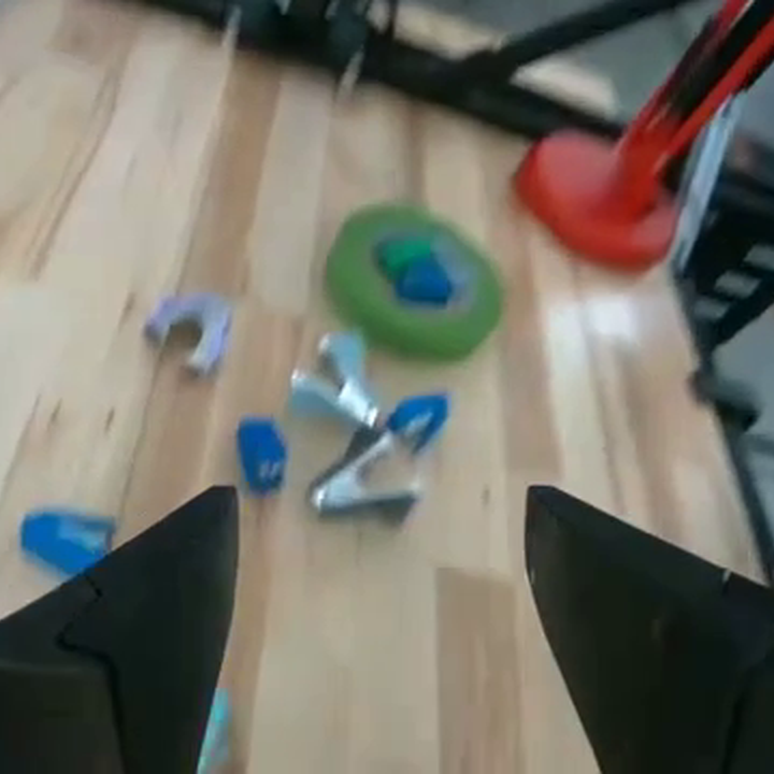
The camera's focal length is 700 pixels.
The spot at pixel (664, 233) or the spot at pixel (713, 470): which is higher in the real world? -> the spot at pixel (664, 233)
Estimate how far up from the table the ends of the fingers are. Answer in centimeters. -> approximately 22.6 cm
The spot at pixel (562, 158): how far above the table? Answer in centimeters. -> approximately 2.7 cm
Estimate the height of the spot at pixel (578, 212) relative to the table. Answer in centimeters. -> approximately 2.5 cm
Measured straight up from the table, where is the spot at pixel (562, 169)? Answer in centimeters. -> approximately 2.6 cm
